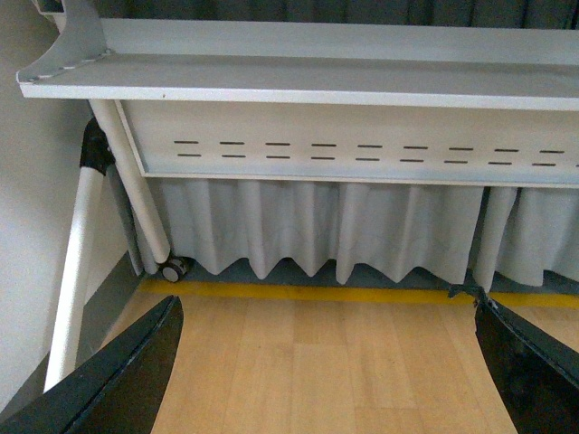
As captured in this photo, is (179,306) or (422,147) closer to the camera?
(179,306)

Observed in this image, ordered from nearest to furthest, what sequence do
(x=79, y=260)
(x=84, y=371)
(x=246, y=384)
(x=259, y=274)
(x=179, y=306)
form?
(x=84, y=371) < (x=179, y=306) < (x=79, y=260) < (x=246, y=384) < (x=259, y=274)

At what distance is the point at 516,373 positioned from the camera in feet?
0.27

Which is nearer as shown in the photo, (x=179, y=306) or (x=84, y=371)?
(x=84, y=371)

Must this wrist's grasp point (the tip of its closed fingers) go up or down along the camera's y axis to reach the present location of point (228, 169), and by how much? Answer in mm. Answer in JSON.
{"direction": "up", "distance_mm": 132}

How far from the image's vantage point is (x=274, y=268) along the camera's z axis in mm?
946

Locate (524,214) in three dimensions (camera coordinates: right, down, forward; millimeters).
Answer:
(509, -16, 774)

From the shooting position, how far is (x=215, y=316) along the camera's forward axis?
821 millimetres

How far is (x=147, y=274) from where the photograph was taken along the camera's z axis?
2.991ft

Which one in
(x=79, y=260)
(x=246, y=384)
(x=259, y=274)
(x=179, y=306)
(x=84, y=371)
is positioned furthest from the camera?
(x=259, y=274)

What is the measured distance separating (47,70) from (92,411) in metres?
0.58

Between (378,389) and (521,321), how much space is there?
0.69m

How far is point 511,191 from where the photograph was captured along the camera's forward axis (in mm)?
750

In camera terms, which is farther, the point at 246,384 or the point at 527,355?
the point at 246,384

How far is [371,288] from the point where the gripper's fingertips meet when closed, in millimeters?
835

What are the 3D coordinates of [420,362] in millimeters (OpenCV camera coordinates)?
(272, 290, 745)

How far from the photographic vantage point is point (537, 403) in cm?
7.6

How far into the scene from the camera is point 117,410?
0.229ft

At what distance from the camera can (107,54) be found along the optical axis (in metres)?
0.65

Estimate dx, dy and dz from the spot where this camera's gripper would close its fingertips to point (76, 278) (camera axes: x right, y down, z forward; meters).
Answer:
(-0.350, 0.068, 0.474)

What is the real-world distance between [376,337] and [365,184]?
335mm

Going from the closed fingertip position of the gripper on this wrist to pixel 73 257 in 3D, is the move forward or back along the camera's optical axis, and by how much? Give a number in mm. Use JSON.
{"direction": "forward", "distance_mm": 468}

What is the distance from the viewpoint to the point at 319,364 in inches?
29.06

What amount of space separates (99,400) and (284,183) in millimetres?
757

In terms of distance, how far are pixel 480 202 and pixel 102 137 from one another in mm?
758

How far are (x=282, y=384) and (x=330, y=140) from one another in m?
0.49

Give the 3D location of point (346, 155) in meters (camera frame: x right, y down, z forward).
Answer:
(0.118, -0.135, 0.735)
